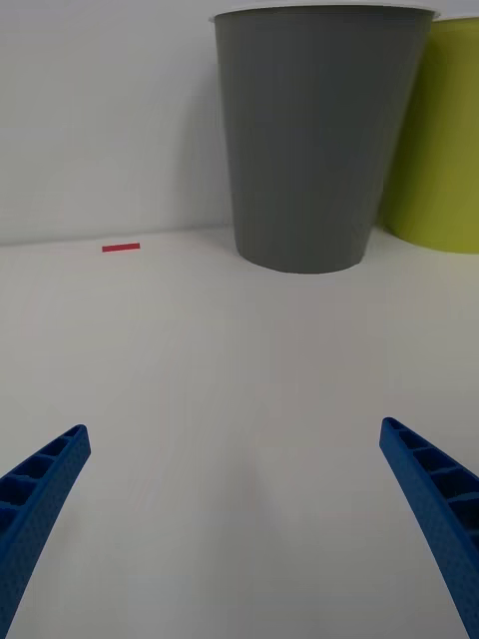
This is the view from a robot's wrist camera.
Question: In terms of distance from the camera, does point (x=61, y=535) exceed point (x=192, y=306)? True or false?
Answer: false

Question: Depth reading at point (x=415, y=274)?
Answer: 0.422 m

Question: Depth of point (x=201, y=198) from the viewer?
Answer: 0.522 m

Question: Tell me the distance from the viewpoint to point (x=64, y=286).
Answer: 0.399 m

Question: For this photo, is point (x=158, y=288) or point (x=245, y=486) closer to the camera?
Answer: point (x=245, y=486)

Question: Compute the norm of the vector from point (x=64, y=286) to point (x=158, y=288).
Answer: 0.097 m

